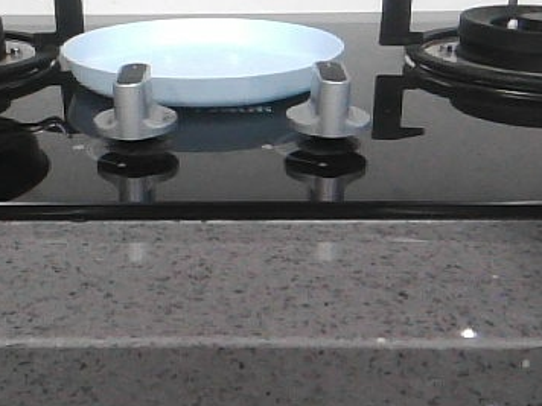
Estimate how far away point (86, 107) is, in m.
0.46
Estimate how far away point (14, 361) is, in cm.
23.5
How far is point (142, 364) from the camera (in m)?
0.24
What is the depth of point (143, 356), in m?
0.23
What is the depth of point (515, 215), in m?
0.31
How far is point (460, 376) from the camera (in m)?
0.23
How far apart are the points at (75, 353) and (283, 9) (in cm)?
61.7
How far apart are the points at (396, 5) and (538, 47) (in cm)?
10.0
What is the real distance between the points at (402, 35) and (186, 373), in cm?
36.8
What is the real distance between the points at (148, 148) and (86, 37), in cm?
20.1
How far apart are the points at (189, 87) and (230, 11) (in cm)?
39.6
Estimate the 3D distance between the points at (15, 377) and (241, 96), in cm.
23.3
